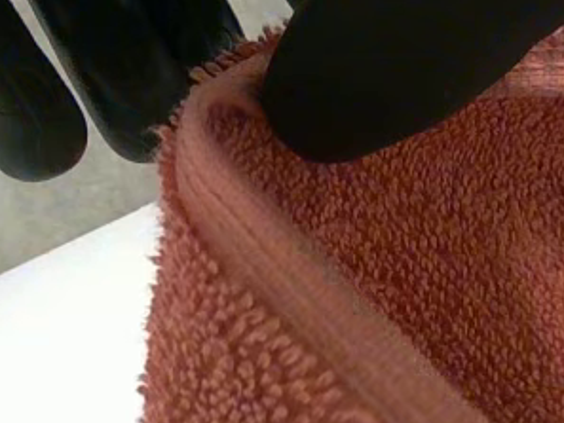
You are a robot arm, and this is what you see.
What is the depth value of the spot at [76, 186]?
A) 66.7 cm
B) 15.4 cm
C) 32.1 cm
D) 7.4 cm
A
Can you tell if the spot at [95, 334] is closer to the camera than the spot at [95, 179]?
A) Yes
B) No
A
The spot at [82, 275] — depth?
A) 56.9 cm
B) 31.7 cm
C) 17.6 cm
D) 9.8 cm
A
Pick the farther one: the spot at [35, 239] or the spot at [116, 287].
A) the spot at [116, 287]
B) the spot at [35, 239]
B
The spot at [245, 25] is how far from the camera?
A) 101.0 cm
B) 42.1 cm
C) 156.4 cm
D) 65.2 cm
D
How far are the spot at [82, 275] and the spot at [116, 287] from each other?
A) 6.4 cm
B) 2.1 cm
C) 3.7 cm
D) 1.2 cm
A
